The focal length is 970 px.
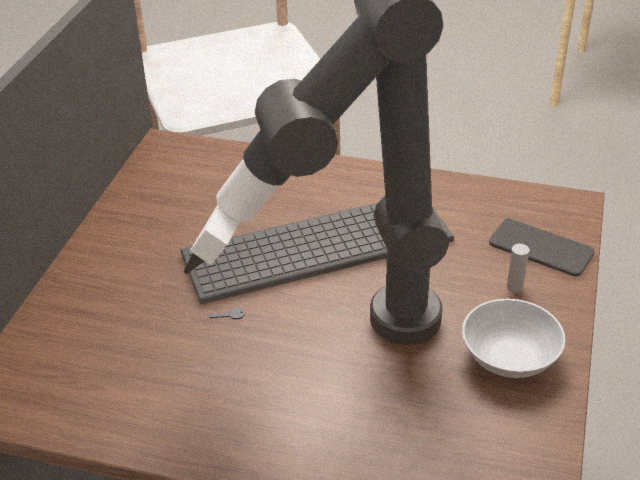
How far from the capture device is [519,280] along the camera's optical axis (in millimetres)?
1509

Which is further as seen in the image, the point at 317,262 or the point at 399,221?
the point at 317,262

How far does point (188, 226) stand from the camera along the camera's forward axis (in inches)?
65.63

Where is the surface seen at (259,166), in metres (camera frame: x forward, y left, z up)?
(1.168, 0.073, 0.088)

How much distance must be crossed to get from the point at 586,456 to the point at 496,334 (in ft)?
2.443

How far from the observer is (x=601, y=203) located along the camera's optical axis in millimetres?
1696

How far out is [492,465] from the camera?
4.178 feet

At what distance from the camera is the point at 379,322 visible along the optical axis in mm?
1436

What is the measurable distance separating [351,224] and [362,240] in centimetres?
4.7

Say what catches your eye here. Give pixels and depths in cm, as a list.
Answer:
- cylinder [517, 268]: 149.4 cm
- bowl [513, 337]: 144.4 cm

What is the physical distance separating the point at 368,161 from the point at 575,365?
23.09 inches

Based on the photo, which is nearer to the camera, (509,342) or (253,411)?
(253,411)

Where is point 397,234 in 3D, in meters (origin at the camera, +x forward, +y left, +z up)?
(1.319, -0.105, 0.007)

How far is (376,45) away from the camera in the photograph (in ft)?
3.670

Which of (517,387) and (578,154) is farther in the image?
(578,154)

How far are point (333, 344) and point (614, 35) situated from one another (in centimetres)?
242.0

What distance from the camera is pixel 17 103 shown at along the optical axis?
4.663 ft

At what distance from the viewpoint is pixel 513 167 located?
9.357ft
